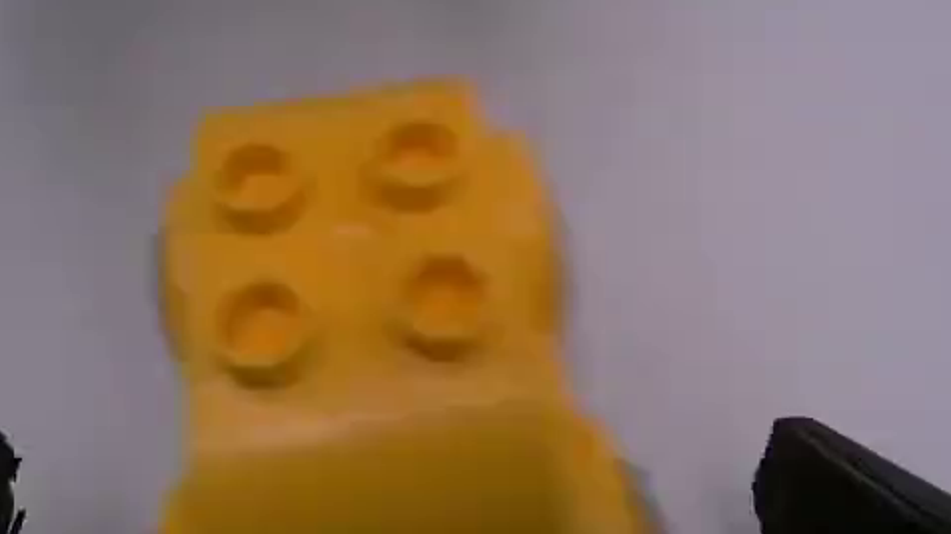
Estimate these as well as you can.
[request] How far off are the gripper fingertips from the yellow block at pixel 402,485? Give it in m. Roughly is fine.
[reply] ~0.01 meters
